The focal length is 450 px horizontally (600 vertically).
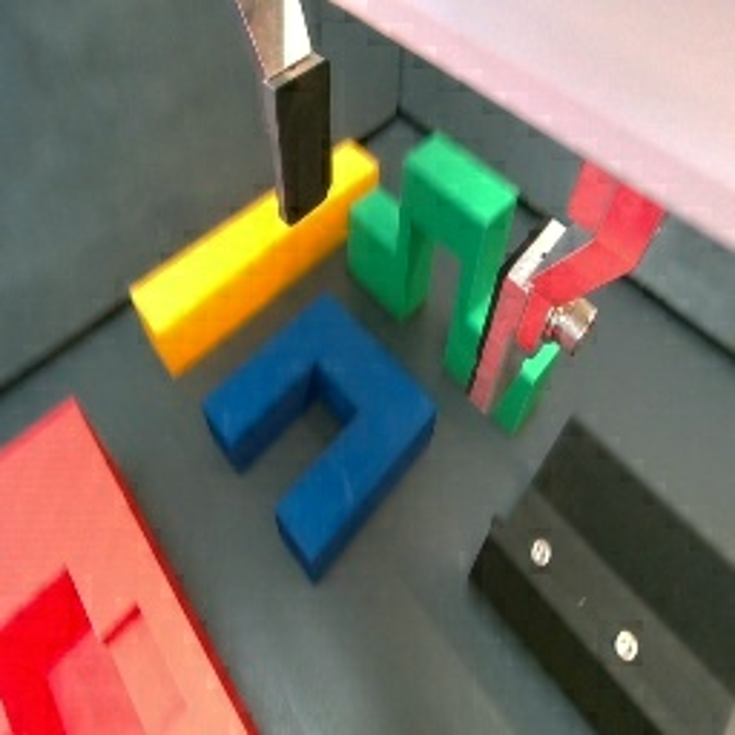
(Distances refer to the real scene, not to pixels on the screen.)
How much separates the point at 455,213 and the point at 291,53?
0.126m

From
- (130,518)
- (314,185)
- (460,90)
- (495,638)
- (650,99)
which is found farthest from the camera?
(460,90)

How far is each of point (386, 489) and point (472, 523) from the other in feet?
0.174

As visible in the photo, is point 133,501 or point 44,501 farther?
point 133,501

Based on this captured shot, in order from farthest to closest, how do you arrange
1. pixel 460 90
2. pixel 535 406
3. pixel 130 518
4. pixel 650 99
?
pixel 460 90, pixel 535 406, pixel 130 518, pixel 650 99

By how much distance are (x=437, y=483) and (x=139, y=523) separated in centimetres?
16.6

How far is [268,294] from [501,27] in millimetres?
291

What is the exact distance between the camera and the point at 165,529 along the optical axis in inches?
10.24

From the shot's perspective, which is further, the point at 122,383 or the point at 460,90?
the point at 460,90

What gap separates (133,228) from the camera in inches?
13.18

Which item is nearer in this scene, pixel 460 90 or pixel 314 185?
pixel 314 185

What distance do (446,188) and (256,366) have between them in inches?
5.39

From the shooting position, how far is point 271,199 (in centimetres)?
34.1

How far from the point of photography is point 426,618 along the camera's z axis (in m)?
0.240

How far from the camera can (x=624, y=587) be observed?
0.241 meters

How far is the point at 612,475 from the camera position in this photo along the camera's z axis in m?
0.244

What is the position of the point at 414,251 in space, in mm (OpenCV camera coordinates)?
(37, -60, 300)

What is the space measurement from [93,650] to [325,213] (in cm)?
25.5

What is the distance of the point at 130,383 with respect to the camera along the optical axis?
308 millimetres

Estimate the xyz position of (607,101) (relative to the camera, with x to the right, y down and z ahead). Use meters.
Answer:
(0.033, -0.027, 0.059)

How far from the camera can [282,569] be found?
0.822 ft

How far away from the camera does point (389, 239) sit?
309mm

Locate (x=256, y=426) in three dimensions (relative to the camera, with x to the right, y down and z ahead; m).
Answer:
(-0.060, 0.025, 0.265)
